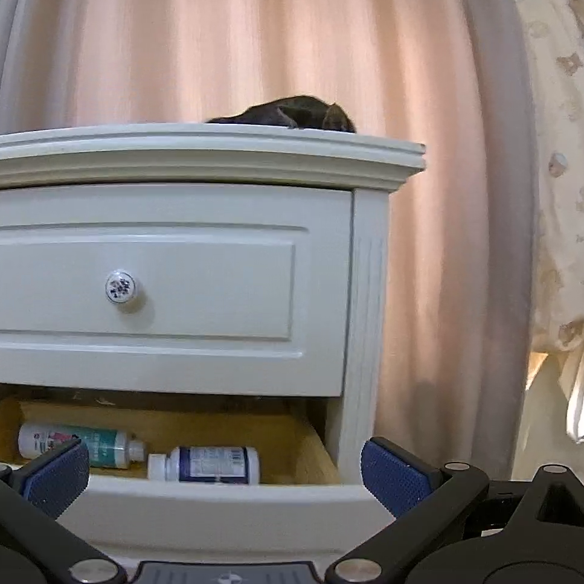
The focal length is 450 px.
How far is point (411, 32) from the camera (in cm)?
81.7
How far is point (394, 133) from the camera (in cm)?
85.3
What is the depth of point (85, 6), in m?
0.790
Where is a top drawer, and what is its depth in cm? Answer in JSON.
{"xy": [239, 274], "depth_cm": 39.3}
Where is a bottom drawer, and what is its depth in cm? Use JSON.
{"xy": [299, 514], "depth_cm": 23.5}
